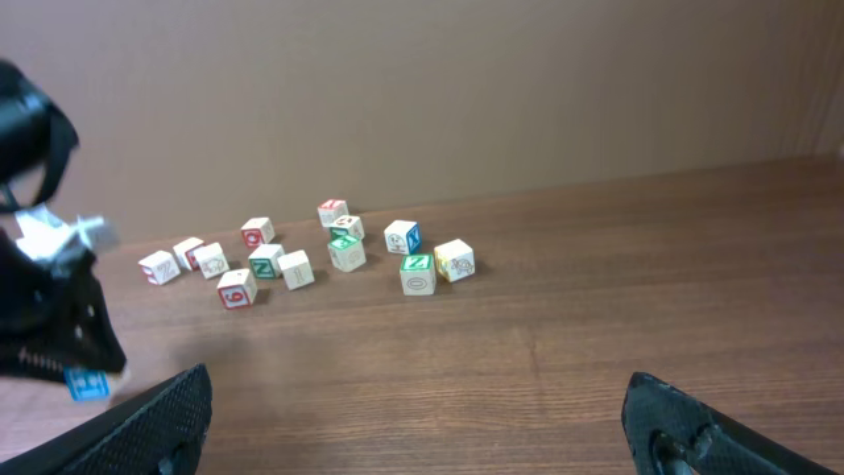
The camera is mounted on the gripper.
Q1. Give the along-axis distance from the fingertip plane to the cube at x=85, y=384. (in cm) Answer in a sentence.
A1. In the pointing direction, the distance still to close between the jaws and the cube at x=85, y=384 is 18 centimeters.

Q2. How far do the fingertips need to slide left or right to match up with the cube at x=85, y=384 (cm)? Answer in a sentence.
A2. The lateral move that lines the hand up with the cube at x=85, y=384 is 27 centimeters to the left.

